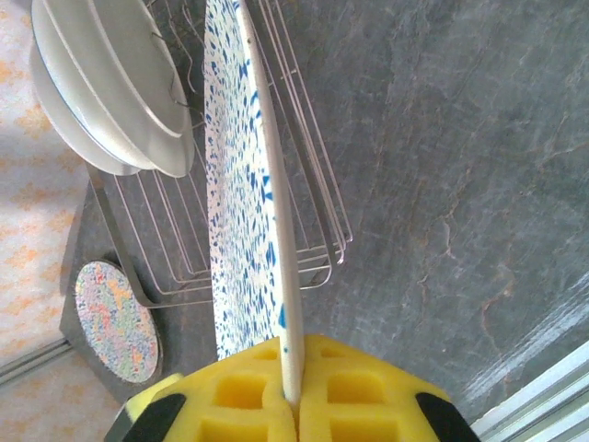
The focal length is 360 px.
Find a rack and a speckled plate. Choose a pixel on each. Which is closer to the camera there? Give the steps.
Rack: pixel (167, 221), depth ≈ 58.5 cm
Speckled plate: pixel (117, 326), depth ≈ 70.0 cm
Comparison: 58.5 < 70.0
Answer: rack
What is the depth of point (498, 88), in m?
0.317
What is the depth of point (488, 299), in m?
0.362
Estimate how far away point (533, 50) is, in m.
0.298
